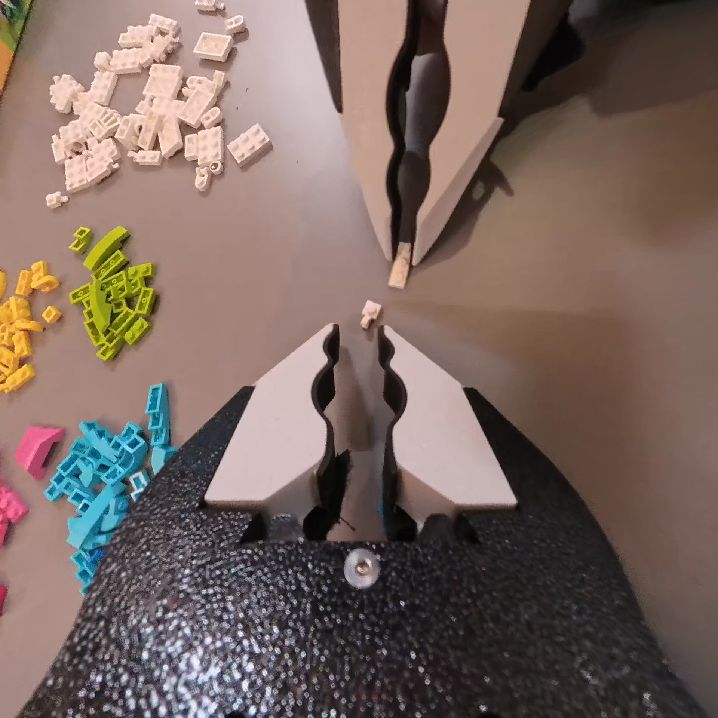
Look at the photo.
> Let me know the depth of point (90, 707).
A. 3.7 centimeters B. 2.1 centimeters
A.
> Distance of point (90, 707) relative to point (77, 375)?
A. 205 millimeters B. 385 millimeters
A.
